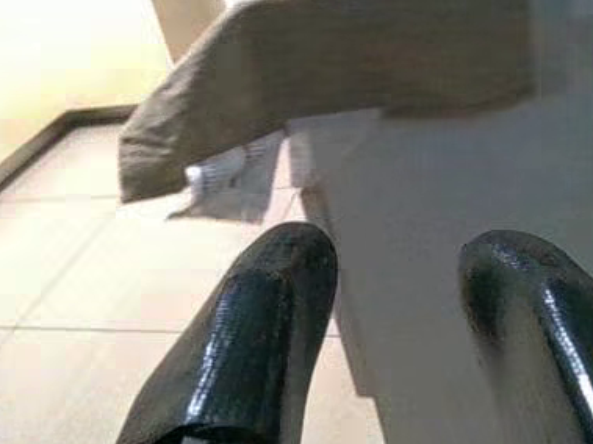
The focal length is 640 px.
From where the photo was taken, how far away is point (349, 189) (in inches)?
18.60

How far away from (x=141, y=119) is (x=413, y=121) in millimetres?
178

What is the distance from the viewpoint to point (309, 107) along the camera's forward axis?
16.39 inches

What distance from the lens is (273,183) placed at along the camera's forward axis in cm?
44.7

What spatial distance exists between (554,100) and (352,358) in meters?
0.330

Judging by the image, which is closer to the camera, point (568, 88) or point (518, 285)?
point (518, 285)

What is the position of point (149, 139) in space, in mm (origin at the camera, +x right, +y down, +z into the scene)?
(-94, -53, 412)

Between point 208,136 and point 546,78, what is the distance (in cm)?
21.4

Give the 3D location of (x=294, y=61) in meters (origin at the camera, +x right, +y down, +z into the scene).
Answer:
(-0.001, -0.101, 0.398)

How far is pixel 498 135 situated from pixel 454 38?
0.267 ft

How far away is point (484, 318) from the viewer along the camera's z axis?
0.312 ft

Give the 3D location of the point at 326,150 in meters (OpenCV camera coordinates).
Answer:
(0.021, -0.049, 0.442)

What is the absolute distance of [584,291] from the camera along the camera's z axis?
7.2cm

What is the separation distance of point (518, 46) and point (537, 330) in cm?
32.9

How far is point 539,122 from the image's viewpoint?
1.313ft

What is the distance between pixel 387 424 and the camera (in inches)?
25.81

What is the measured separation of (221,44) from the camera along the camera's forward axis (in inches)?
15.40

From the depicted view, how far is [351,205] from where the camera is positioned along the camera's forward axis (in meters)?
0.484

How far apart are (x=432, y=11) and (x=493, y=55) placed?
4.5cm

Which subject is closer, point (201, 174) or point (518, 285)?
point (518, 285)
